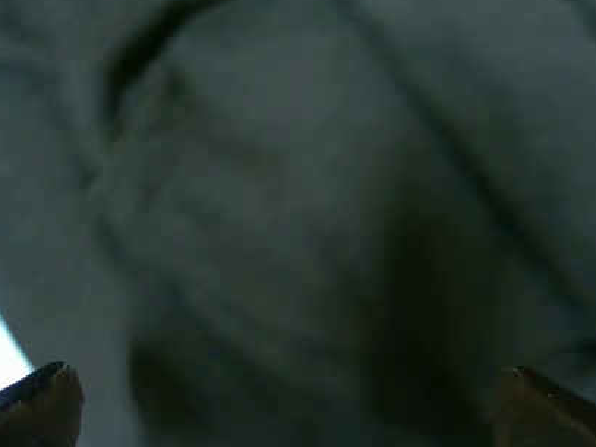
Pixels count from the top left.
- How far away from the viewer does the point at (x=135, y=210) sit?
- The depth is 0.139m.
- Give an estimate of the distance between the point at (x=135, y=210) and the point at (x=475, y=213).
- That's roughly 0.099m.
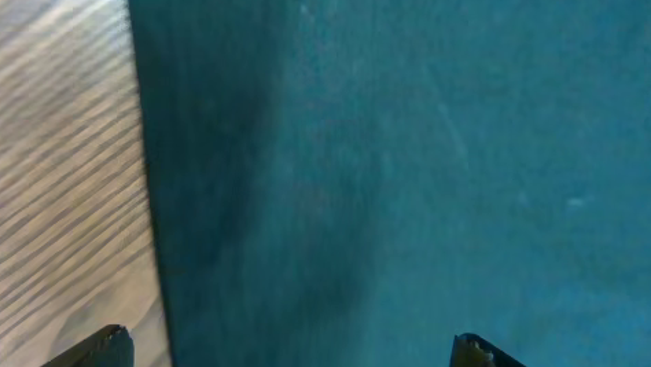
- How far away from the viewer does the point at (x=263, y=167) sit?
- The depth is 0.159m.
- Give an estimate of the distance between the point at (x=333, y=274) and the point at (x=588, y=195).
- That's roughly 0.110m.
